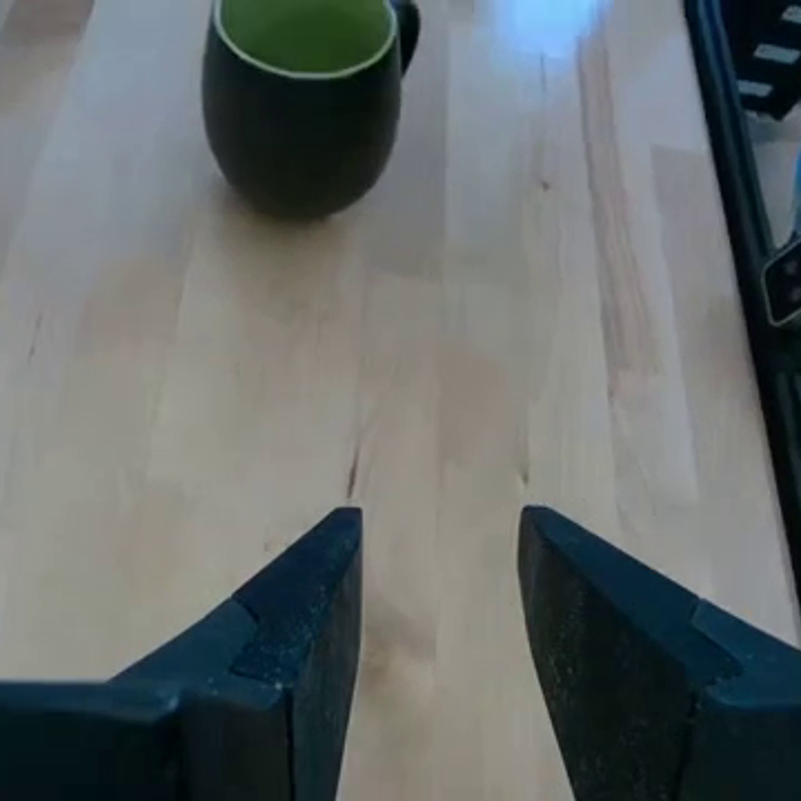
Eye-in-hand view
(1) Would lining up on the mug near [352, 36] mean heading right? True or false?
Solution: False.
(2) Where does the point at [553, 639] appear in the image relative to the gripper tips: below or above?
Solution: The point at [553, 639] appears below the gripper tips in the image.
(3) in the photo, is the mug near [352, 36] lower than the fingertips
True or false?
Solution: False.
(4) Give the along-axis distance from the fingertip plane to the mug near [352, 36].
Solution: 0.300 metres or so.
